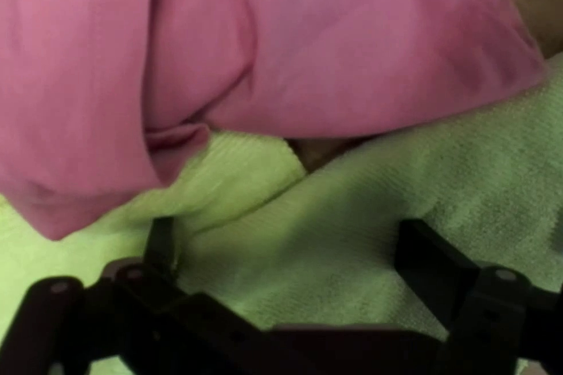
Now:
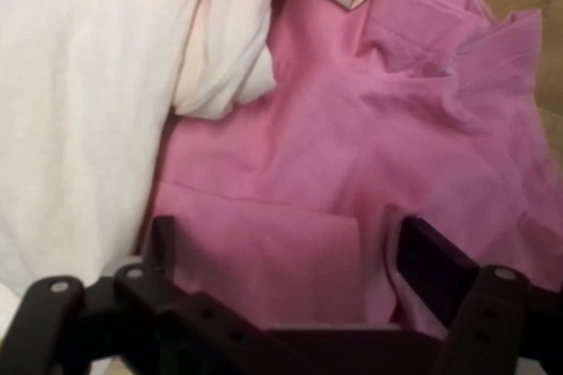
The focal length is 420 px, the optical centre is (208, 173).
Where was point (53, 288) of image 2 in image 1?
on the gripper
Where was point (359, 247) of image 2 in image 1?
moved
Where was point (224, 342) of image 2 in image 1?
on the gripper
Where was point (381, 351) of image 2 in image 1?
on the gripper
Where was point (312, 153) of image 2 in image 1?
out of view
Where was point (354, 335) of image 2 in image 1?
on the gripper
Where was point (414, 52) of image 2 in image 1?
out of view
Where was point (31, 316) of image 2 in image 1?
on the gripper
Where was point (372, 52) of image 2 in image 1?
out of view
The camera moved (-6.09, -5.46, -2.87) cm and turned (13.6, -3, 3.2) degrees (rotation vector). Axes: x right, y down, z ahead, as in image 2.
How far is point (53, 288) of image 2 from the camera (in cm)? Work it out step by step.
In image 1: it moves with the camera, so can't triangulate
Depth ~ 10.5 cm
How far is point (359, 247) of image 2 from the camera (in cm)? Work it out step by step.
In image 1: it moved, so can't triangulate
Depth ~ 15.1 cm
